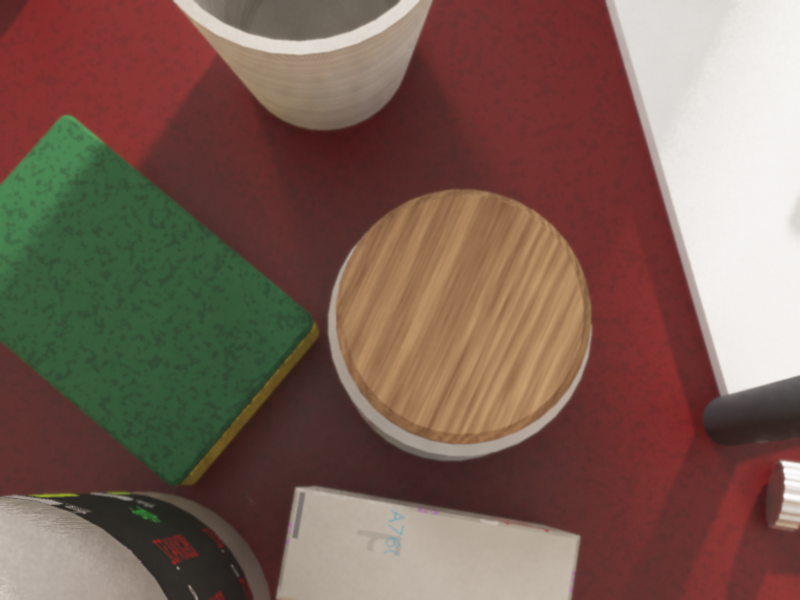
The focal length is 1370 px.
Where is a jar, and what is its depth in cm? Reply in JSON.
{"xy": [460, 324], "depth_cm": 31.1}
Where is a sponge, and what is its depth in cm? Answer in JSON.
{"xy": [137, 305], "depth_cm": 37.6}
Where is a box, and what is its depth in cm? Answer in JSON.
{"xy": [418, 552], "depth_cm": 31.4}
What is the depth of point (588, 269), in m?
0.408
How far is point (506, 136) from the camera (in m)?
0.414
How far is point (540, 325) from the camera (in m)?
0.311
